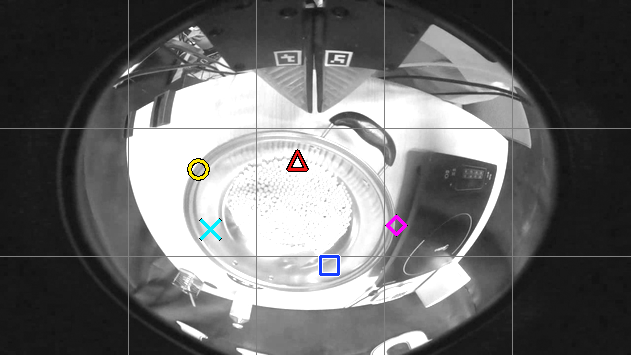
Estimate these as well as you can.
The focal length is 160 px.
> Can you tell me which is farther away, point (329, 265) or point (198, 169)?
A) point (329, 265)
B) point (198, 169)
A
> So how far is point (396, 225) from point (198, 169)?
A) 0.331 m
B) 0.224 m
A
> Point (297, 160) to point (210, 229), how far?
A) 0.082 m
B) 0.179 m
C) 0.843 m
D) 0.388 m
B
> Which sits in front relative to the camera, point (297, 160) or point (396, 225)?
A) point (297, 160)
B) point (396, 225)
A
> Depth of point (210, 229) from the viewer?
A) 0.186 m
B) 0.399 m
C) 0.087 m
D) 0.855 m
A
